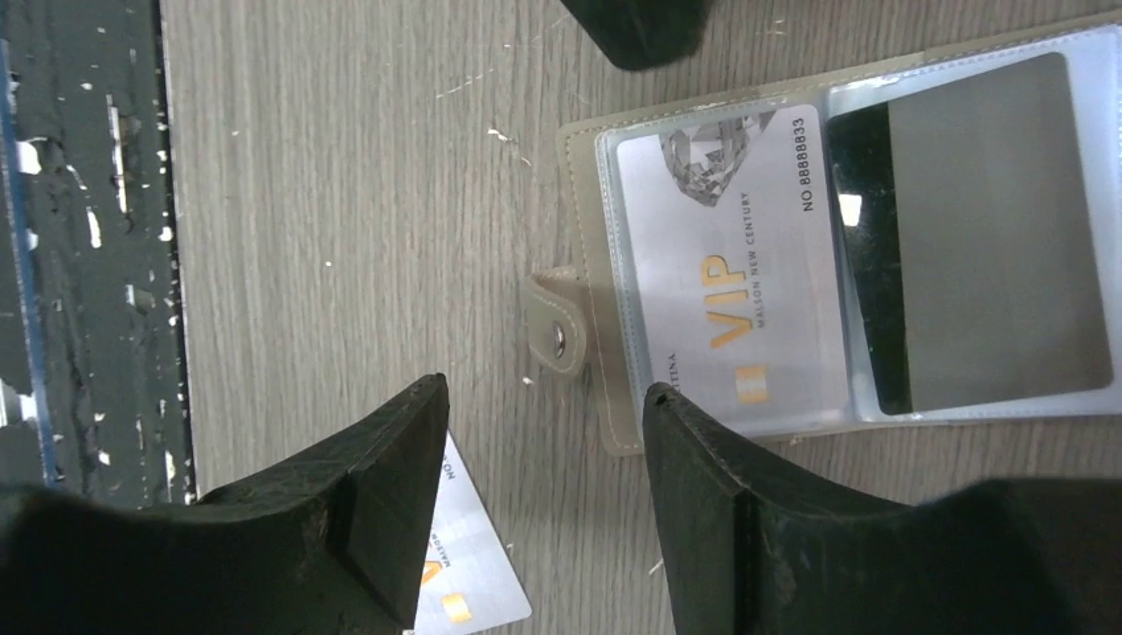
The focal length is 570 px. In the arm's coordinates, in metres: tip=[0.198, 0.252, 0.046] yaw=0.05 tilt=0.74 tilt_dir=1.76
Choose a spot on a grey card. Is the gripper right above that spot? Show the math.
Grey card: at (1003, 296)
Spot straight below the gripper: (556, 366)
Offset right in the picture ≈ 0.118 m
Offset up in the picture ≈ 0.025 m
Picture right, in the arm's axes = (cos(yaw), sin(yaw)) = (cos(0.05), sin(0.05)) = (0.999, 0.050)
Picture up, in the arm's axes = (-sin(yaw), cos(yaw)) = (-0.050, 0.999)
Move = offset right × picture right + offset up × picture up = 0.118 × (0.999, 0.050) + 0.025 × (-0.050, 0.999) = (0.117, 0.031) m
New position = tip + move = (0.198, 0.252) + (0.117, 0.031) = (0.315, 0.283) m
Length of the move = √(0.117² + 0.031²) = 0.121 m
Lined up (within 0.02 m)? 0.121 ≥ 0.02, so no
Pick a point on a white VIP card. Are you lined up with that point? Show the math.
White VIP card: at (723, 179)
Spot straight below the gripper: (556, 366)
Offset right in the picture ≈ 0.047 m
Offset up in the picture ≈ 0.057 m
Picture right, in the arm's axes = (cos(yaw), sin(yaw)) = (cos(0.05), sin(0.05)) = (0.999, 0.050)
Picture up, in the arm's axes = (-sin(yaw), cos(yaw)) = (-0.050, 0.999)
Move = offset right × picture right + offset up × picture up = 0.047 × (0.999, 0.050) + 0.057 × (-0.050, 0.999) = (0.044, 0.059) m
New position = tip + move = (0.198, 0.252) + (0.044, 0.059) = (0.242, 0.311) m
Length of the move = √(0.044² + 0.059²) = 0.074 m
Lined up (within 0.02 m)? 0.074 ≥ 0.02, so no
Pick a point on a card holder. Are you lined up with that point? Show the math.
Card holder: at (847, 270)
Spot straight below the gripper: (556, 366)
Offset right in the picture ≈ 0.082 m
Offset up in the picture ≈ 0.032 m
Picture right, in the arm's axes = (cos(yaw), sin(yaw)) = (cos(0.05), sin(0.05)) = (0.999, 0.050)
Picture up, in the arm's axes = (-sin(yaw), cos(yaw)) = (-0.050, 0.999)
Move = offset right × picture right + offset up × picture up = 0.082 × (0.999, 0.050) + 0.032 × (-0.050, 0.999) = (0.080, 0.036) m
New position = tip + move = (0.198, 0.252) + (0.080, 0.036) = (0.278, 0.288) m
Length of the move = √(0.080² + 0.036²) = 0.088 m
Lined up (within 0.02 m)? 0.088 ≥ 0.02, so no
